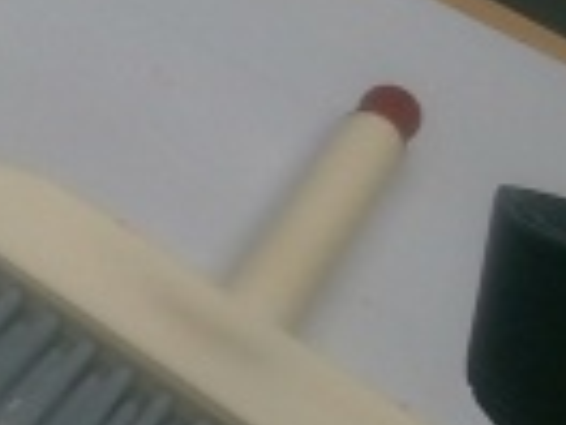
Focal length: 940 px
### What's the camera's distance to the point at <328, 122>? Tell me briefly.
Roughly 34.5 centimetres.

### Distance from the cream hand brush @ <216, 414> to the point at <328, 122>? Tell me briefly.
Roughly 16.4 centimetres.

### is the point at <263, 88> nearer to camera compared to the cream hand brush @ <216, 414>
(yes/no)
No

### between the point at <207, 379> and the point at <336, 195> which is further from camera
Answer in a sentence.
The point at <336, 195> is the more distant one.

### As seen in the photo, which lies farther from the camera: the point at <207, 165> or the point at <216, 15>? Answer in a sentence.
That would be the point at <216, 15>.

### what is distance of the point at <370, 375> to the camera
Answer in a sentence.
That's 25.8 centimetres.

